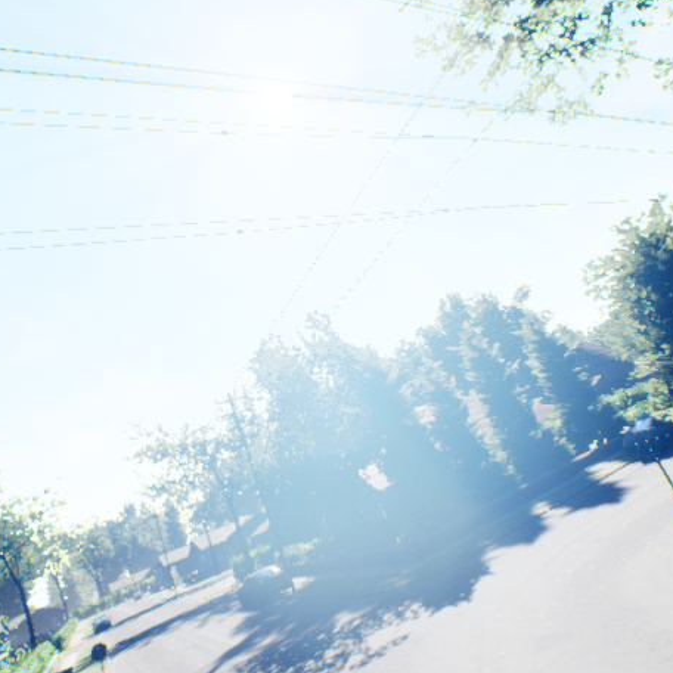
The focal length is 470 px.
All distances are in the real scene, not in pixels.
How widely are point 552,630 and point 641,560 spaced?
3432 millimetres

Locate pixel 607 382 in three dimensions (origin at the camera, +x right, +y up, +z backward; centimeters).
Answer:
(3625, -636, -6511)

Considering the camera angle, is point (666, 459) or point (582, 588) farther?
point (666, 459)

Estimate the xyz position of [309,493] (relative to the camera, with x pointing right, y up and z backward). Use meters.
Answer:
(-1.56, -8.71, -25.86)

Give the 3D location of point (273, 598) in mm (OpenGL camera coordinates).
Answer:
(-3723, -15394, -27240)

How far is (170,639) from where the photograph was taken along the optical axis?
27.1 metres

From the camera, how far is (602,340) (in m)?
9.28

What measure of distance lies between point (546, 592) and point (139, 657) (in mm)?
24005

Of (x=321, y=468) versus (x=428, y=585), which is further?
(x=321, y=468)

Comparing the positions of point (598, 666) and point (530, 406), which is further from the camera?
point (530, 406)

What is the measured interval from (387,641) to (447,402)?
1652 centimetres

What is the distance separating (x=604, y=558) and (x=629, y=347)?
6485 mm

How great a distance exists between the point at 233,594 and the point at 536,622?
33.1 metres

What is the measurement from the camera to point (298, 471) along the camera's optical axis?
28.6 metres

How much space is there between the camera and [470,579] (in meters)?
15.1

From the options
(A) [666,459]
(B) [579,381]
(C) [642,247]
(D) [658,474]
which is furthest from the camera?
(B) [579,381]

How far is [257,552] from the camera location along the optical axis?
157ft

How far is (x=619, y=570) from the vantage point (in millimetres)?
11076

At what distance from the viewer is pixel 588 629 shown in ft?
29.0

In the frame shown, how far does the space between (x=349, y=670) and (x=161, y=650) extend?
18.7m

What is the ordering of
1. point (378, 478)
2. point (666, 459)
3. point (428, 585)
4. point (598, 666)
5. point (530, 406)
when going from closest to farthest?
point (598, 666) < point (428, 585) < point (666, 459) < point (530, 406) < point (378, 478)

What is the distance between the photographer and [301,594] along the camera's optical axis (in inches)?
952

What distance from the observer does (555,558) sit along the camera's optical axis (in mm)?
13816
